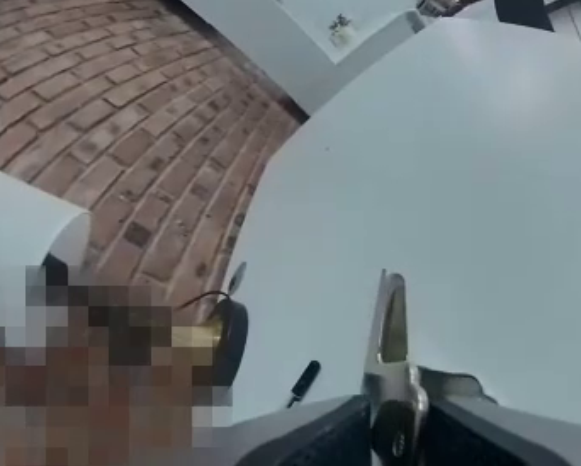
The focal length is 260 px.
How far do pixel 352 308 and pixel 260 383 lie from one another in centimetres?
12.3

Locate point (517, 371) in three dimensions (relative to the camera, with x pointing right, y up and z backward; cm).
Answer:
(9.9, -6.4, -7.4)

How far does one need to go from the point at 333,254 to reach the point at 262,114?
0.910 metres

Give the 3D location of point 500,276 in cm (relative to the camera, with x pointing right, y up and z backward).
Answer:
(11.1, -2.2, -10.5)

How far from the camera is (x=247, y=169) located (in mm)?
760

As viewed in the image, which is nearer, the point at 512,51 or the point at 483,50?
the point at 512,51

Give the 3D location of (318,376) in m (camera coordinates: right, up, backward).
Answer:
(0.015, -0.105, -0.172)

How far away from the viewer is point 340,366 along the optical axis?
0.162 metres

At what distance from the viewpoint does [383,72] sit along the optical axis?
19.02 inches

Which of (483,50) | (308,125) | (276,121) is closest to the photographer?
(483,50)

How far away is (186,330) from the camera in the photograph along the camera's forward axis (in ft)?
1.003

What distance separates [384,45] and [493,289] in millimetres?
1189

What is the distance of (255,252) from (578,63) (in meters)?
0.476

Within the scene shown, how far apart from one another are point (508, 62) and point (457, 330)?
1.025ft

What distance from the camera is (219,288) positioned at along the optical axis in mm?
499

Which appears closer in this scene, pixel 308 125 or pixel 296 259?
pixel 296 259

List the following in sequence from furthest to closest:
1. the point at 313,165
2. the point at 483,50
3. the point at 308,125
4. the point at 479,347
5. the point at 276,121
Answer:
the point at 276,121 → the point at 308,125 → the point at 313,165 → the point at 483,50 → the point at 479,347

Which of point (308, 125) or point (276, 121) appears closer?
point (308, 125)

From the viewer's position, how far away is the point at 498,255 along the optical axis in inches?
4.38

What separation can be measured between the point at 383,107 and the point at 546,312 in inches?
14.77

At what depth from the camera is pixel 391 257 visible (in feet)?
0.594

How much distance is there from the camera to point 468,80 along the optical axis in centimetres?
23.6

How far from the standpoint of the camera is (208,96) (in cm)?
82.3
